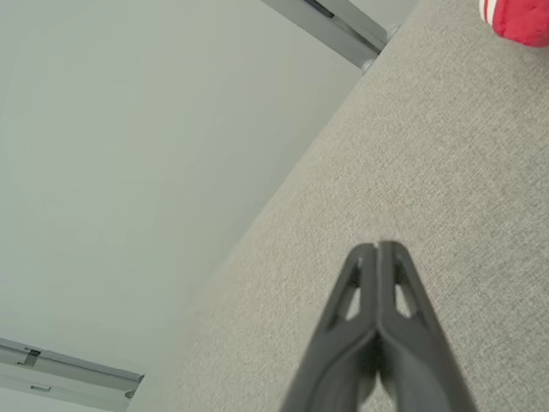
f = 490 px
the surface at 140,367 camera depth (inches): 50.3
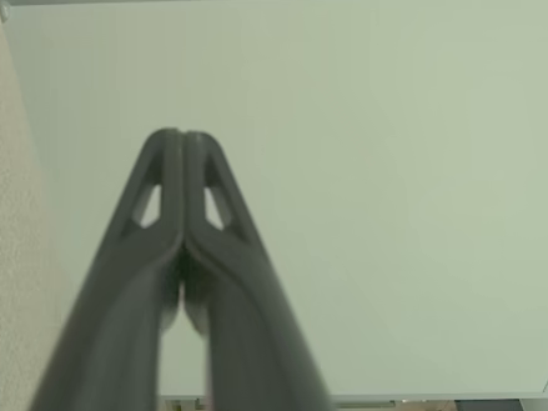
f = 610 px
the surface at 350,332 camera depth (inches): 49.9
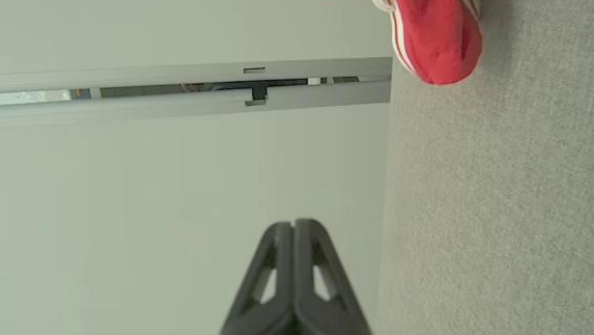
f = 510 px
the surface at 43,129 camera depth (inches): 31.7
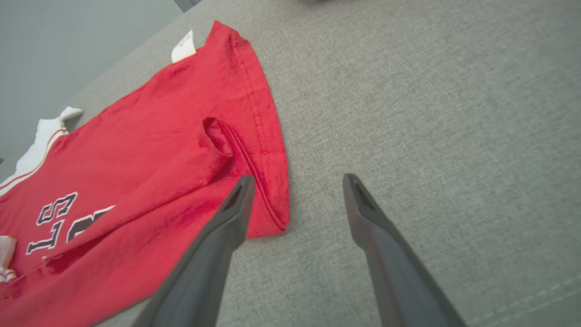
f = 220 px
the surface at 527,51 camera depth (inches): 4.8
